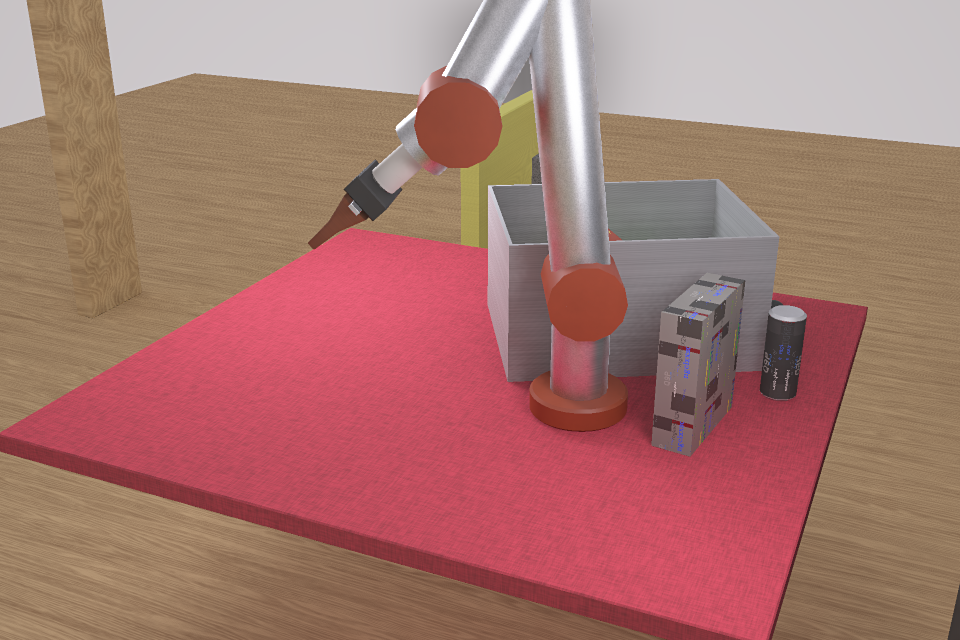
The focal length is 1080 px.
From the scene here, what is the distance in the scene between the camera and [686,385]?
4.599ft

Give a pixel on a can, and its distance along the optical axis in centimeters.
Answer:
(782, 352), 154.6 centimeters

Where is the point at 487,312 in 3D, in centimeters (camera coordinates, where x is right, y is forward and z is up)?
(1.3, 188.2, 1.3)

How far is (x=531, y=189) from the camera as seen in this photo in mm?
1827

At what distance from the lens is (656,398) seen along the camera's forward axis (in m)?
1.433

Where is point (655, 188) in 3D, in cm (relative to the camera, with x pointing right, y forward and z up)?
(30.1, 184.8, 22.5)

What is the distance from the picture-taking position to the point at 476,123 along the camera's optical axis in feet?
4.303

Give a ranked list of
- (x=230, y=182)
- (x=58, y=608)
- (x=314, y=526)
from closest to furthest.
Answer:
(x=314, y=526), (x=58, y=608), (x=230, y=182)

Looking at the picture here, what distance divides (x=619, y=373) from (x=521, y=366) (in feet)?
0.501

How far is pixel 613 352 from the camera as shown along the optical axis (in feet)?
5.366

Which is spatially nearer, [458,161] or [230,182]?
[458,161]

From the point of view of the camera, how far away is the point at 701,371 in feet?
4.587

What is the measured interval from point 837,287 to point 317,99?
3848 mm

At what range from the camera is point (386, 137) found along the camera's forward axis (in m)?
5.809

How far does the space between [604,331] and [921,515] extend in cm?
146.2

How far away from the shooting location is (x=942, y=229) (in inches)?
173.91

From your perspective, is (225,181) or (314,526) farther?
(225,181)

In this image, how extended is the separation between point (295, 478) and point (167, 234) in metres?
3.195
